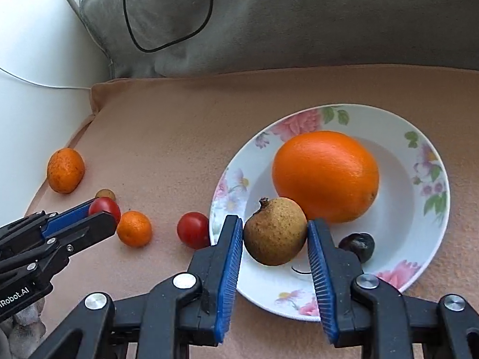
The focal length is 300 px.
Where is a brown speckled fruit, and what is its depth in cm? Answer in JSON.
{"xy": [275, 237], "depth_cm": 11.3}
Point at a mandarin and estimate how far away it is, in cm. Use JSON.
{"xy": [134, 228], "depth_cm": 25.4}
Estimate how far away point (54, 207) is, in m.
0.371
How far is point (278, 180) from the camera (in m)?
0.204
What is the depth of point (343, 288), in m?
0.077
